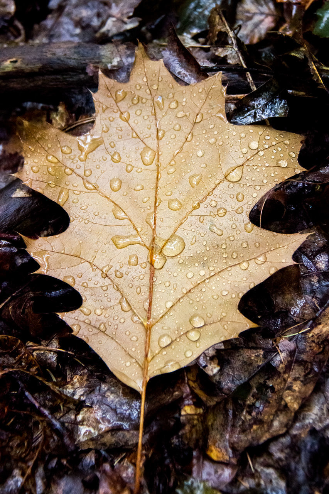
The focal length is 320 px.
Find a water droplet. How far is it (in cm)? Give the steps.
Location: (126, 241)
Edges: (112, 241), (141, 241)
Apparent span = 141 - 112 = 29 px
Real span ~ 1.0 cm
Distance from the camera = focal length * real span / apparent span = 320 * 1.0 / 29 = 11.0 cm
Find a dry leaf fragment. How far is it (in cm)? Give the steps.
Location: (160, 218)
Edges: (142, 388), (162, 65)
Apparent span = sqrt((162 - 142)**2 + (388 - 65)**2) = 324 px
Real span ~ 11.6 cm
Distance from the camera = focal length * real span / apparent span = 320 * 11.6 / 324 = 11.5 cm
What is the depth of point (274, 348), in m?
0.114
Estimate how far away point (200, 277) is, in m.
0.106
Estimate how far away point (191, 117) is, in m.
0.120
